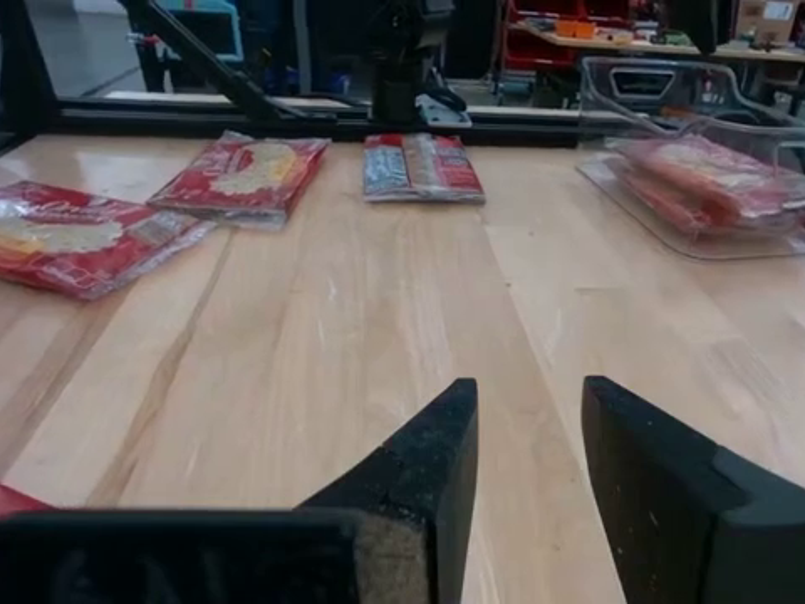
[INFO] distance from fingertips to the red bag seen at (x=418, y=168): 0.418 m
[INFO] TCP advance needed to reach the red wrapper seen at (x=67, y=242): 0.229 m
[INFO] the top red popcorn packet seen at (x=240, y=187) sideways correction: Left 0.198 m
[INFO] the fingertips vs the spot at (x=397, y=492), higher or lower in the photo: Higher
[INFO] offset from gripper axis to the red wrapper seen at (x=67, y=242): Left 0.264 m, down 0.025 m
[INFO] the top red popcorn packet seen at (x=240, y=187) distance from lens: 0.429 m
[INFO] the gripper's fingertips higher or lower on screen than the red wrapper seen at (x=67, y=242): Lower
